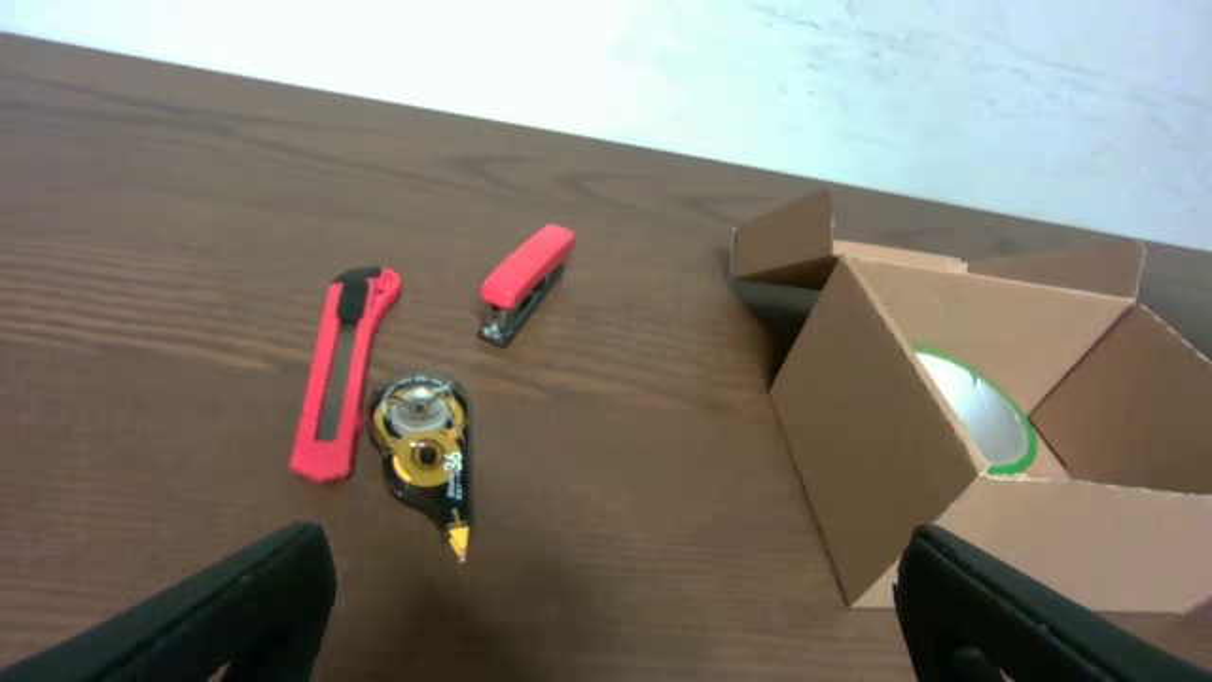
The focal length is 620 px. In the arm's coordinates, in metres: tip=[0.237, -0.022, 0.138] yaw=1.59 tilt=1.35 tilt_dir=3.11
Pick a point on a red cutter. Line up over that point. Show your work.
Red cutter: at (364, 292)
Where the gripper would land: below the image
Error right in the image ≈ -0.109 m
Error up in the image ≈ 0.230 m
Image right, in the arm's axes = (cos(yaw), sin(yaw)) = (cos(1.59), sin(1.59)) = (-0.019, 1.000)
Image up, in the arm's axes = (-sin(yaw), cos(yaw)) = (-1.000, -0.019)
Move = error right × image right + error up × image up = -0.109 × (-0.019, 1.000) + 0.230 × (-1.000, -0.019) = (-0.228, -0.113) m
New position = tip + move = (0.237, -0.022) + (-0.228, -0.113) = (0.009, -0.135) m
Length of the move = √((-0.228)² + (-0.113)²) = 0.254 m
Lined up to begin with (within 0.02 m)? 0.254 ≥ 0.02, so no
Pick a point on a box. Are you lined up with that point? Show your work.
Box: at (1095, 520)
Where the gripper would land: below the image
Error right in the image ≈ 0.211 m
Error up in the image ≈ 0.087 m
Image right, in the arm's axes = (cos(yaw), sin(yaw)) = (cos(1.59), sin(1.59)) = (-0.019, 1.000)
Image up, in the arm's axes = (-sin(yaw), cos(yaw)) = (-1.000, -0.019)
Move = error right × image right + error up × image up = 0.211 × (-0.019, 1.000) + 0.087 × (-1.000, -0.019) = (-0.091, 0.209) m
New position = tip + move = (0.237, -0.022) + (-0.091, 0.209) = (0.146, 0.187) m
Length of the move = √((-0.091)² + 0.209²) = 0.228 m
Lined up (within 0.02 m)? 0.228 ≥ 0.02, so no
